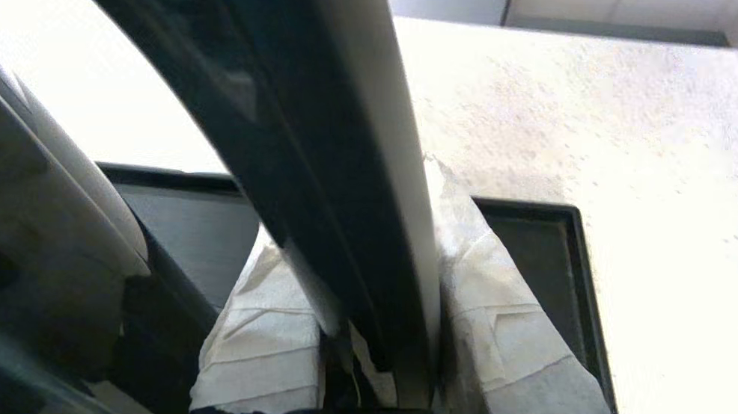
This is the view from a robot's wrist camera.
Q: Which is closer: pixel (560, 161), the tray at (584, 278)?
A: The tray at (584, 278).
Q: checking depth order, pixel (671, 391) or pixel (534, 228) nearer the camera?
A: Pixel (671, 391).
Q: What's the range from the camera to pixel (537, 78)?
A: 16.2 in.
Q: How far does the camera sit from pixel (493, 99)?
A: 15.6 in.
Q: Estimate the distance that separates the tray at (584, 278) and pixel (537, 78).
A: 7.8 in.
